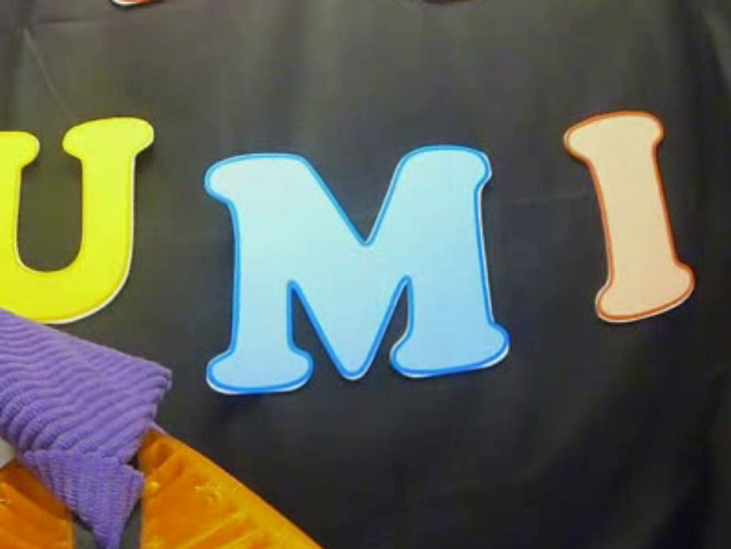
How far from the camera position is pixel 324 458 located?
26.73 inches

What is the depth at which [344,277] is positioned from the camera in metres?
0.689

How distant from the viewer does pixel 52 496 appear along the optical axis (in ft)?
0.330

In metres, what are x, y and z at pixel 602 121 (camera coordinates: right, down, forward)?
(0.346, -0.205, 0.755)

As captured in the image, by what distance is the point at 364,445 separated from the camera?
0.686 metres

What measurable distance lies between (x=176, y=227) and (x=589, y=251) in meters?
0.533

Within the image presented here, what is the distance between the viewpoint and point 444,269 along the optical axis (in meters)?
0.705

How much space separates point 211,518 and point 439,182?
64.6 centimetres

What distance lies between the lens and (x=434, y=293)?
2.302ft

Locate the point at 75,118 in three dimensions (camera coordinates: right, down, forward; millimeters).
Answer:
(-386, -238, 694)

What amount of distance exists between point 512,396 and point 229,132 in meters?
0.521

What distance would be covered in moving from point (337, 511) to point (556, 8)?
0.805 m

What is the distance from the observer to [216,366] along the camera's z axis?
666mm

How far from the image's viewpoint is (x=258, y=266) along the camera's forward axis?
0.682 metres

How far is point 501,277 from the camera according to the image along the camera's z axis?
71.9cm

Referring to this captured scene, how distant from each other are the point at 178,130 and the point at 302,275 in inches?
10.45

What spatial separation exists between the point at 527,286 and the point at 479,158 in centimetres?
18.6

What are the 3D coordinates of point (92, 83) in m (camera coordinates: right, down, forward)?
(-0.368, -0.299, 0.701)
